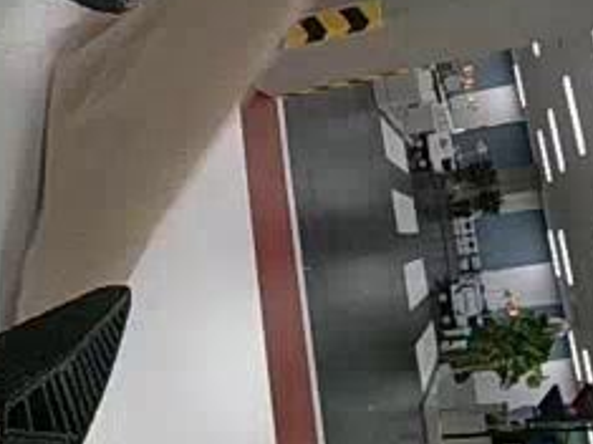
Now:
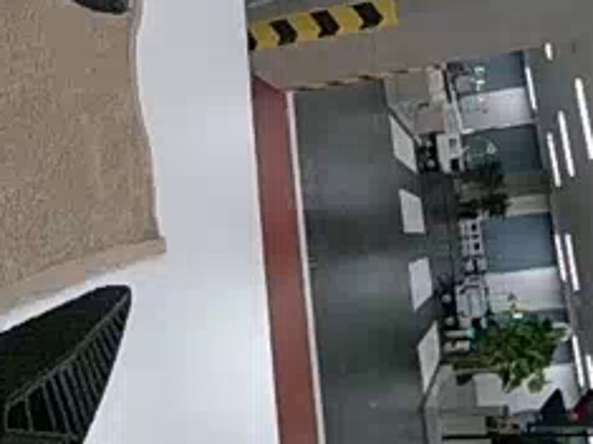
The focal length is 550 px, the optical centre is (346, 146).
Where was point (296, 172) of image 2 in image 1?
[288, 177]
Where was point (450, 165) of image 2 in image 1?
[442, 165]
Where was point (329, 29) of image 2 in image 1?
[316, 34]
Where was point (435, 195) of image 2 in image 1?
[427, 194]
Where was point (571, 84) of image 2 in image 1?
[559, 81]
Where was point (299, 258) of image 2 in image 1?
[293, 261]
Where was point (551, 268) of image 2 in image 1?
[545, 264]
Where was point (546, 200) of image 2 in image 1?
[537, 197]
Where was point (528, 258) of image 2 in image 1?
[522, 255]
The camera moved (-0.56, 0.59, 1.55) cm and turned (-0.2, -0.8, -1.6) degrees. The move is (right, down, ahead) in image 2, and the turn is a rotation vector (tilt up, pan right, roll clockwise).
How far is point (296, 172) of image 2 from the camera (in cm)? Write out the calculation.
In image 1: (288, 177)
Lens distortion: small
Without the rotation = (288, 177) rotated by (0.2, 0.8, 1.6) degrees = (295, 174)
Parallax in y = 174 − 172 = 2 px, too small to triangulate
Depth by eye ≈ 327.2 cm
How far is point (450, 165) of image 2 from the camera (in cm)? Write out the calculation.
In image 1: (442, 165)
Lens distortion: small
Without the rotation = (442, 165) rotated by (0.2, 0.8, 1.6) degrees = (449, 166)
Parallax in x = 449 − 450 = -1 px, too small to triangulate
Depth by eye ≈ 1016.4 cm
